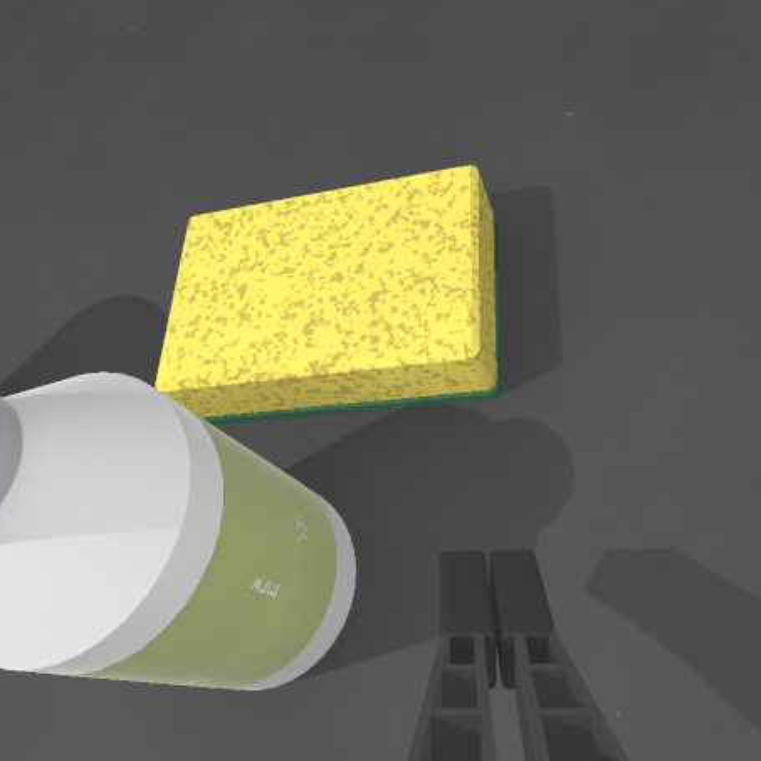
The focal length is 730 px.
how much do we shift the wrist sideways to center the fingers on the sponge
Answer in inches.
The left-right offset of the sponge with respect to the end effector is 1.7 inches to the left.
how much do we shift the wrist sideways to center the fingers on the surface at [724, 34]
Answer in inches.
The left-right offset of the surface at [724, 34] with respect to the end effector is 3.7 inches to the right.
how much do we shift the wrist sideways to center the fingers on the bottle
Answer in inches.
The left-right offset of the bottle with respect to the end effector is 2.9 inches to the left.
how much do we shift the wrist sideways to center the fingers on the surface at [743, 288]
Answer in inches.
The left-right offset of the surface at [743, 288] with respect to the end effector is 3.2 inches to the right.
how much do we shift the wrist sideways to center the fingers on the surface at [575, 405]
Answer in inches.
The left-right offset of the surface at [575, 405] with respect to the end effector is 1.2 inches to the right.
